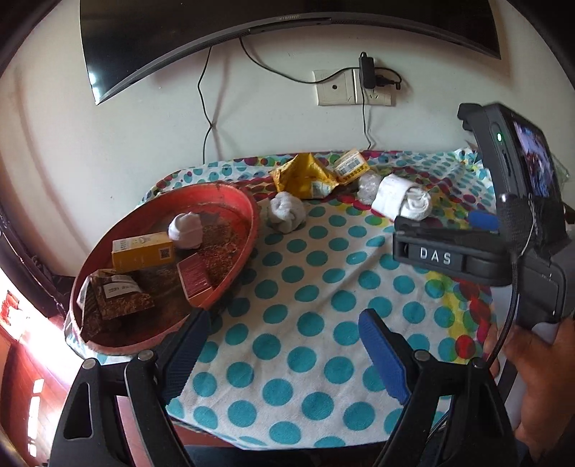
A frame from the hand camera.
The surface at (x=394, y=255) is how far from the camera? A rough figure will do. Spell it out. Five inches
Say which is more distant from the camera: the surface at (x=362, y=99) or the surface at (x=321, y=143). The surface at (x=321, y=143)
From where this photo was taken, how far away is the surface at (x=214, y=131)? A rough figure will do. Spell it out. Eighteen inches
